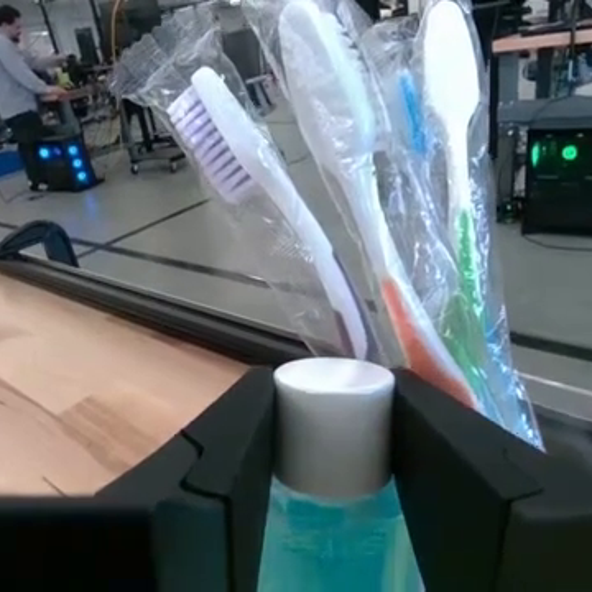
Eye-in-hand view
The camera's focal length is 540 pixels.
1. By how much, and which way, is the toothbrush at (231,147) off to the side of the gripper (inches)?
0.9 left
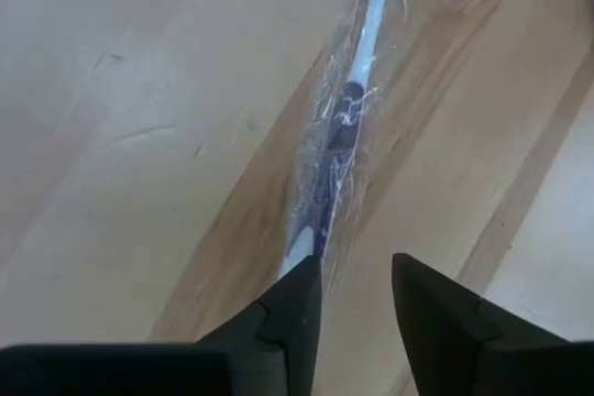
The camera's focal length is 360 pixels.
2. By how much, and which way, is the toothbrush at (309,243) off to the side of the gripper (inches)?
0.6 left
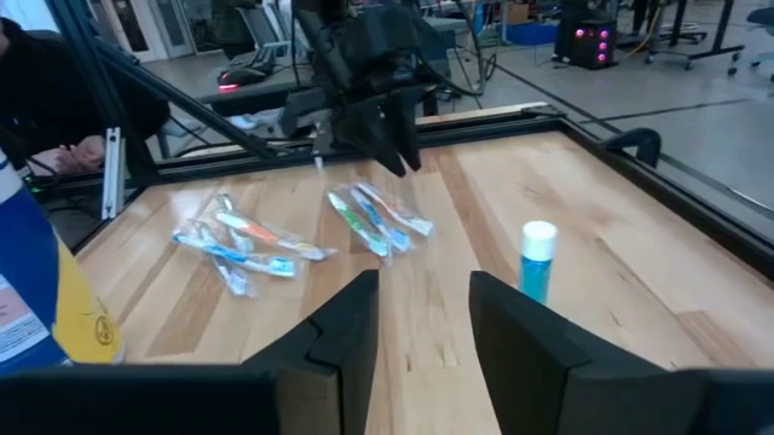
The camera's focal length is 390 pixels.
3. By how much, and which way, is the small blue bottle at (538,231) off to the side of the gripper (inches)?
3.7 right
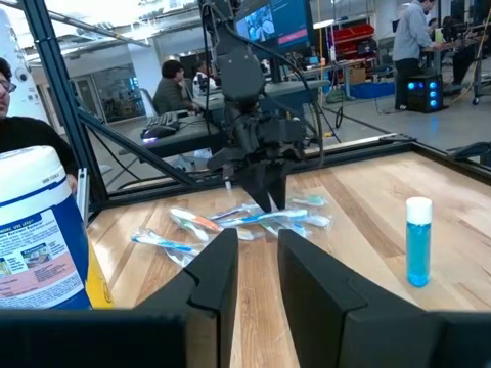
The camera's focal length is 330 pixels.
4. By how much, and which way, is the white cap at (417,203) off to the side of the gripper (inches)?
7.0 right
